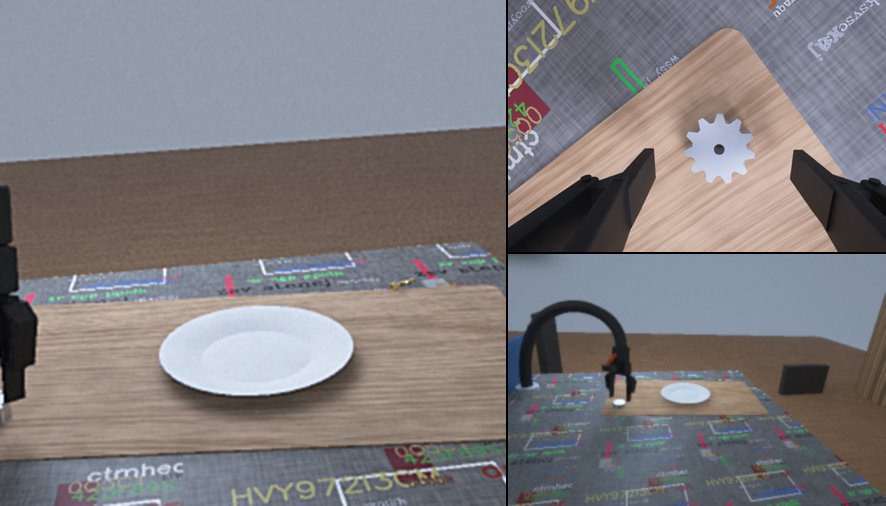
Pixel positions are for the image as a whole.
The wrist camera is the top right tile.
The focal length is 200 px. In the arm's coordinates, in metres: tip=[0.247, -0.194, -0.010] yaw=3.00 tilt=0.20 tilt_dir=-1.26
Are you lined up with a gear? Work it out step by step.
Gear: at (717, 156)
Where the gripper would land: (723, 160)
Offset right in the image ≈ -0.004 m
Offset up in the image ≈ 0.002 m
Image right, in the arm's axes = (cos(yaw), sin(yaw)) = (cos(3.00), sin(3.00)) = (-0.990, 0.141)
Image up, in the arm's axes = (-sin(yaw), cos(yaw)) = (-0.141, -0.990)
Move = offset right × image right + offset up × image up = -0.004 × (-0.990, 0.141) + 0.002 × (-0.141, -0.990) = (0.004, -0.003) m
Goal = tip + move = (0.247, -0.194) + (0.004, -0.003) = (0.251, -0.197) m
Distance to move = √(0.004² + (-0.003)²) = 0.005 m
Lined up (within 0.02 m)? 0.005 < 0.02, so yes
